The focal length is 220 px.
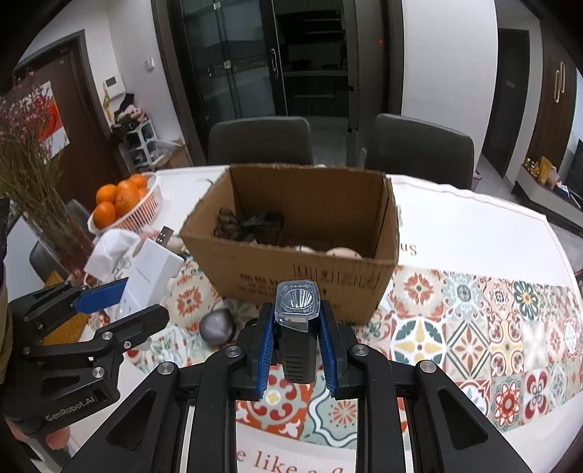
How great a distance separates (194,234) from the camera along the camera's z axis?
25.5cm

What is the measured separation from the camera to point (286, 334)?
10.6cm

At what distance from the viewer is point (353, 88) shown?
116.3 cm

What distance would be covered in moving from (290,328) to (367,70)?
155.2 centimetres

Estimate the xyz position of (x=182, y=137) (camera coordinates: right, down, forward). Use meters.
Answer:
(-0.898, -0.906, 1.472)

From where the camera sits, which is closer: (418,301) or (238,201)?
(418,301)

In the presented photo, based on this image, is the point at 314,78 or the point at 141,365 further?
the point at 314,78

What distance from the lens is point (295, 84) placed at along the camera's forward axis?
2.514 metres

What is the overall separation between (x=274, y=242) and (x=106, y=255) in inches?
12.15

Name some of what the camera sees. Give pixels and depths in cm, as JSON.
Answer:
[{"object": "small black flashlight", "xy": [296, 327], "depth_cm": 10.3}]

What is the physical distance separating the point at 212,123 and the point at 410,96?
1410 mm

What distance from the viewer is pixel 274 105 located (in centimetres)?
126.0

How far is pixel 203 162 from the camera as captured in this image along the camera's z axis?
67.29 inches

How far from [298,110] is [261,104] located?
1863 millimetres

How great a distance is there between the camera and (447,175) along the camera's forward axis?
1.909ft

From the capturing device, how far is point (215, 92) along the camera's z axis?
1.246m

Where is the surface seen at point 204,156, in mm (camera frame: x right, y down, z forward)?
(-769, -805, 1692)

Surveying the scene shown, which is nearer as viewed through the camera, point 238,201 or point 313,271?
point 313,271
